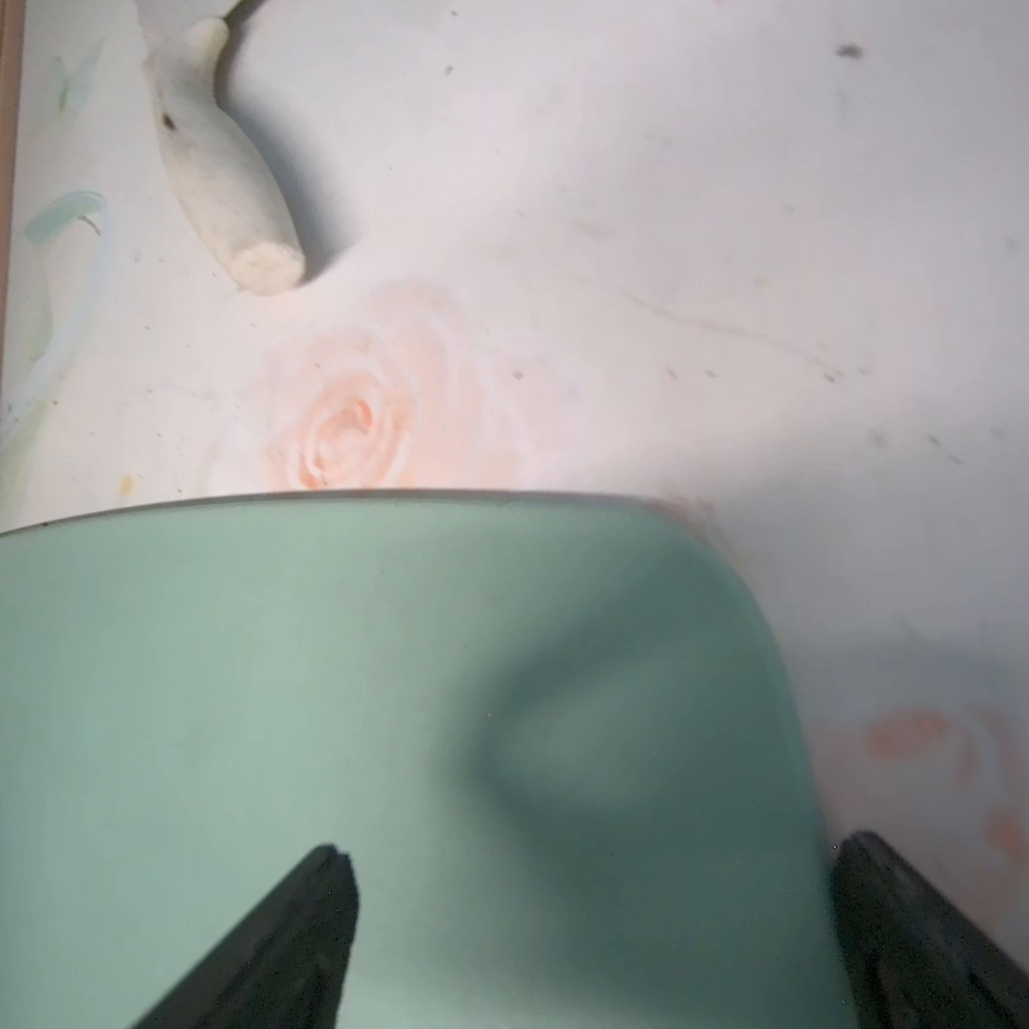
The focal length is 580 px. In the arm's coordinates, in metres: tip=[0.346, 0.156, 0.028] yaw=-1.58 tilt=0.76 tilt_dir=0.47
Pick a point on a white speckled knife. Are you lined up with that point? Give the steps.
White speckled knife: at (222, 180)
Where the gripper would land, going straight down: (600, 829)
Gap right in the picture: about -0.100 m
Gap up in the picture: about 0.146 m
Picture right, in the arm's axes = (cos(yaw), sin(yaw)) = (cos(-1.58), sin(-1.58)) = (-0.009, -1.000)
Picture up, in the arm's axes = (-sin(yaw), cos(yaw)) = (1.000, -0.009)
Move = gap right * picture right + gap up * picture up = -0.100 * (-0.009, -1.000) + 0.146 * (1.000, -0.009) = (0.147, 0.099) m
New position = tip + move = (0.346, 0.156) + (0.147, 0.099) = (0.493, 0.255) m
Distance to move = sqrt(0.147^2 + 0.099^2) = 0.177 m
Lined up (within 0.02 m)? 0.177 >= 0.02, so no
